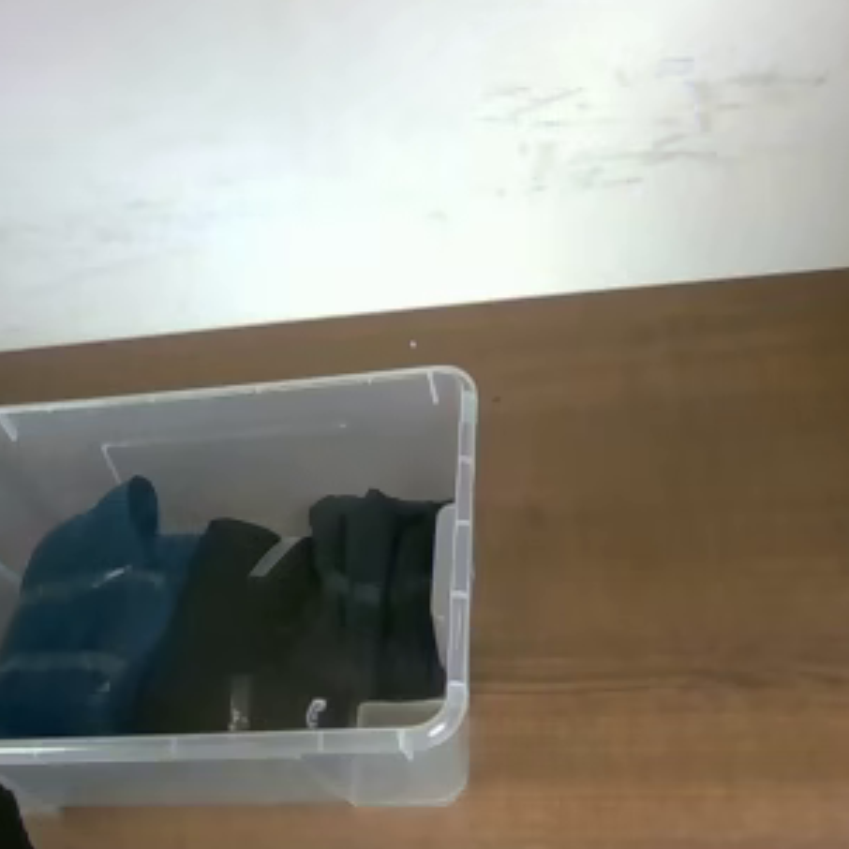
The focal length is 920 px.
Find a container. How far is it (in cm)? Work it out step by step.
Position in the image: (254, 448)
Endpoints: (138, 398), (143, 803)
Size in pixels = √((143 − 138)² + (803 − 398)²) = 405 px
Real size ≈ 28.4 cm
Depth = focal length × real size / size in pixels = 920 × 28.4 / 405 = 64.5 cm
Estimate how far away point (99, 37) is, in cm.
70.2
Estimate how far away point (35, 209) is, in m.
0.821
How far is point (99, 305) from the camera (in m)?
0.903
